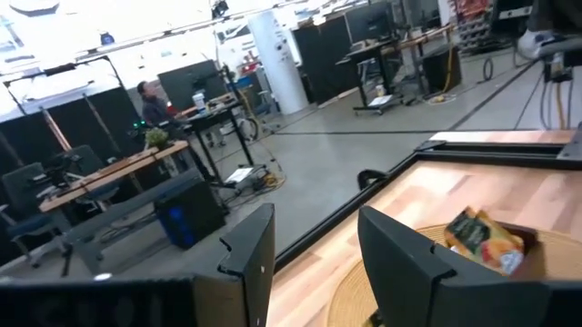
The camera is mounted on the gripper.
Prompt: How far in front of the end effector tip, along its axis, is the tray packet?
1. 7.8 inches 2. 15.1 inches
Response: 1

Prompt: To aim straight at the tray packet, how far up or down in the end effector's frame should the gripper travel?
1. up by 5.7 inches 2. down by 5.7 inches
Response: 2

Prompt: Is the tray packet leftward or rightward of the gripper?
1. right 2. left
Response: 1

